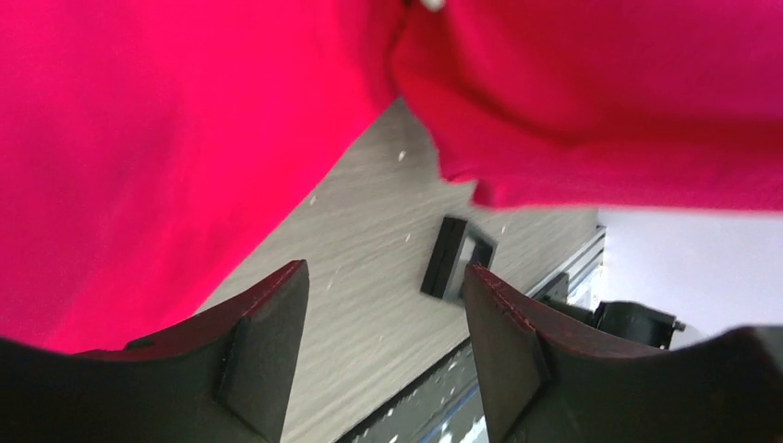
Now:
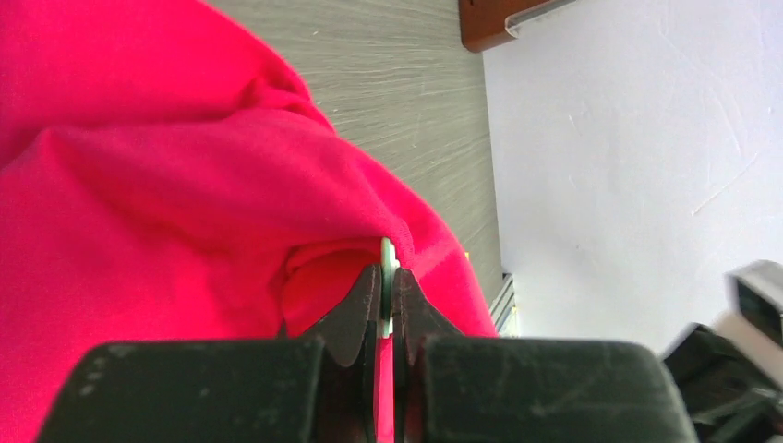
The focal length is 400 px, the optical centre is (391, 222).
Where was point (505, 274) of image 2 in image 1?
[599, 226]
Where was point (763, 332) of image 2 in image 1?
out of view
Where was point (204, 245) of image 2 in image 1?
out of view
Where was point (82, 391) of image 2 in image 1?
on the gripper
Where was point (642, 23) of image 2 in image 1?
out of view
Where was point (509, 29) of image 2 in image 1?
out of view
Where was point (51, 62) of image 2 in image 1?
out of view
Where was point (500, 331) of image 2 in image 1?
[585, 283]
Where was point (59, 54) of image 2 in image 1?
out of view
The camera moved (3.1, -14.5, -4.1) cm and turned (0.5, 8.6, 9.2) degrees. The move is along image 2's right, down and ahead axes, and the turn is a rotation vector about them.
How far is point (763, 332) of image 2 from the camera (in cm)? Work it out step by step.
Same point in image 1: out of view, so can't triangulate
Depth ≈ 24.7 cm
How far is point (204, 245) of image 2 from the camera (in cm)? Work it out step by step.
Same point in image 1: out of view, so can't triangulate
Depth ≈ 21.7 cm
